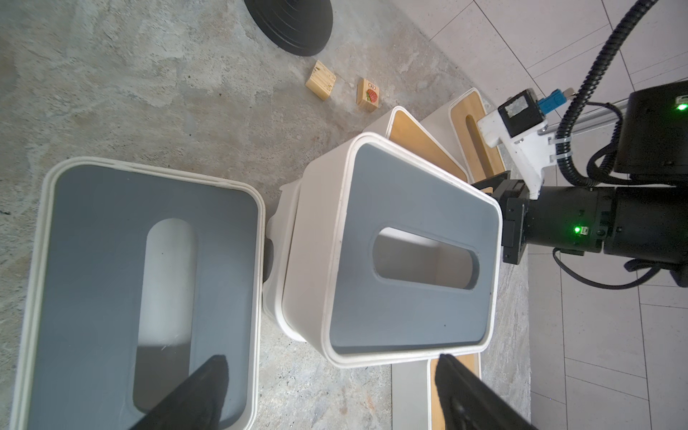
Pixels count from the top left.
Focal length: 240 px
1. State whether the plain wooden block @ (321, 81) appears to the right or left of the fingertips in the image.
Left.
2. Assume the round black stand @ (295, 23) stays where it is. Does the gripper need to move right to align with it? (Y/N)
N.
